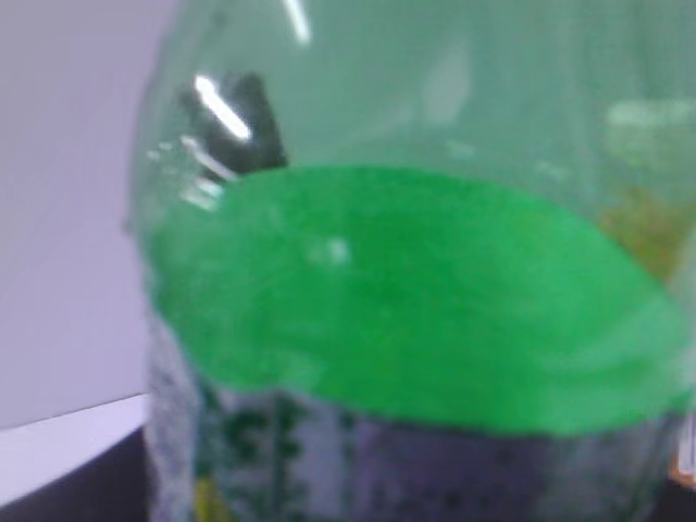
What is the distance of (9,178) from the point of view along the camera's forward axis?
36.7 cm

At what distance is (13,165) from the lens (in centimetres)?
36.4

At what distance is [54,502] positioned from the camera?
6.4 centimetres

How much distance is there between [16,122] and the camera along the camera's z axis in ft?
1.162

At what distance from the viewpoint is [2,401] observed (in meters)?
0.421

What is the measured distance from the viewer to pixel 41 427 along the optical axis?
15.88 inches

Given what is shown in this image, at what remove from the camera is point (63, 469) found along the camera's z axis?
36.3cm
